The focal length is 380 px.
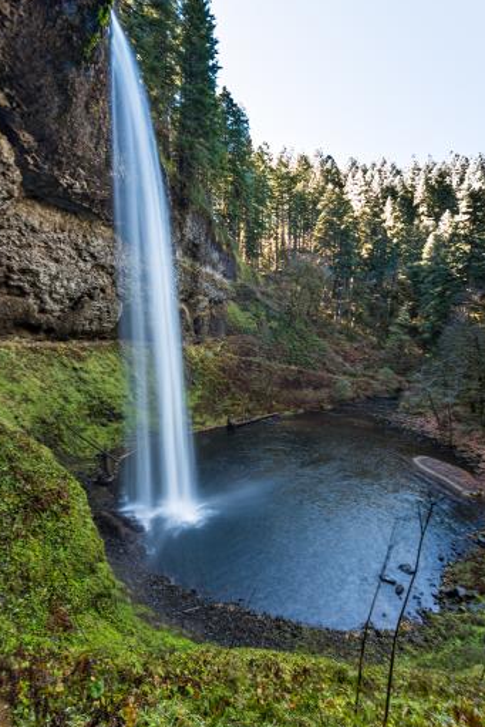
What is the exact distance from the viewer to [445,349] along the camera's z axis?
89.5 ft

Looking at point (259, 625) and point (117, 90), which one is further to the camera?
point (117, 90)

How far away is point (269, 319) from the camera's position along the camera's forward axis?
4184 centimetres

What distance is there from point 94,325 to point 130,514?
42.5 feet

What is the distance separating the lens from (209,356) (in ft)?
104

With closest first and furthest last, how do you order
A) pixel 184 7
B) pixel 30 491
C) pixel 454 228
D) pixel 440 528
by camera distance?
pixel 30 491, pixel 440 528, pixel 184 7, pixel 454 228

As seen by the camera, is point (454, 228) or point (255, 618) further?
point (454, 228)

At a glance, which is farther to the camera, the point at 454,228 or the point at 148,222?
the point at 454,228

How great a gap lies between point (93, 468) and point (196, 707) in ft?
45.3

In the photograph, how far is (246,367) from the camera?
3344 cm

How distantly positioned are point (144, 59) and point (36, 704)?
32.4m

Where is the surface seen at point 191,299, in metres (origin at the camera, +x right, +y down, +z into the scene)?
(-4.39, -5.42, 32.23)

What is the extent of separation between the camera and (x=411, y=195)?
65612 mm

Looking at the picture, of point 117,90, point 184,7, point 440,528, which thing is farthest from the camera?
point 184,7

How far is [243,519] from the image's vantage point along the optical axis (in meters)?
15.0

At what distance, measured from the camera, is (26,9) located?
15.0 metres

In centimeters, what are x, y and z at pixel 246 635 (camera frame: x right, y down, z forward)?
(10, 673, 912)

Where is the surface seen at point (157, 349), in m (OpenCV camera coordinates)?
(-5.73, -0.92, 25.16)

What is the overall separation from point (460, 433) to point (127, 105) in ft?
97.4

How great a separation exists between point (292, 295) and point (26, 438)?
37.4 m

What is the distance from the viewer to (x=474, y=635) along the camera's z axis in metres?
9.05

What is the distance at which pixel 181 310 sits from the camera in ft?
101

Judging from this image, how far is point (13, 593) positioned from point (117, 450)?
524 inches
